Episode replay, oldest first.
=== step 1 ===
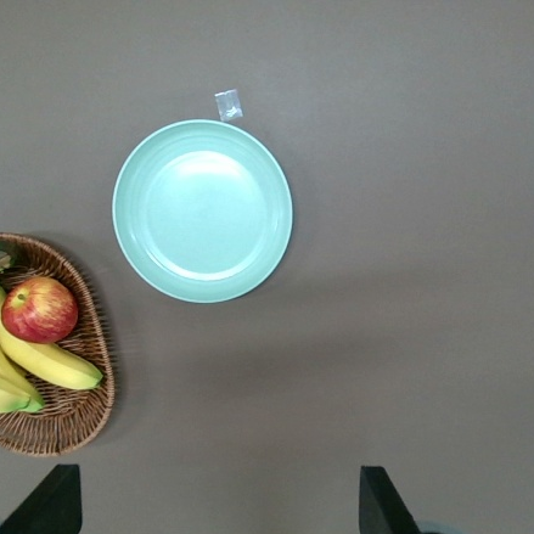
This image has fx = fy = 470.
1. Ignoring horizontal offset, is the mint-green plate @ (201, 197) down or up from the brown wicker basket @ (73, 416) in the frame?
up
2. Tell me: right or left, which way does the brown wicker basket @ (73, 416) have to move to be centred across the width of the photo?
right
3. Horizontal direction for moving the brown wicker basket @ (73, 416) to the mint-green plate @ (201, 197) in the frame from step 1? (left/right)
right
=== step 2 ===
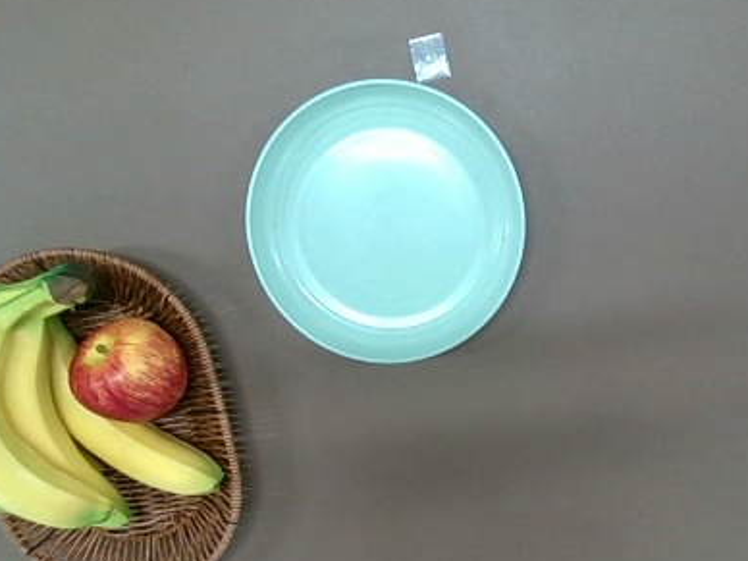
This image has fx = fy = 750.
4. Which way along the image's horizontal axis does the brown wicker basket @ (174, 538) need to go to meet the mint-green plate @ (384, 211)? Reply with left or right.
right
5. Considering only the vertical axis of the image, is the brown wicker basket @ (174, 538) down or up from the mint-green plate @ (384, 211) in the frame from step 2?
down
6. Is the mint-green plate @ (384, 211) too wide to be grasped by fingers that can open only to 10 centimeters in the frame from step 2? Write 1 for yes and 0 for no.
1
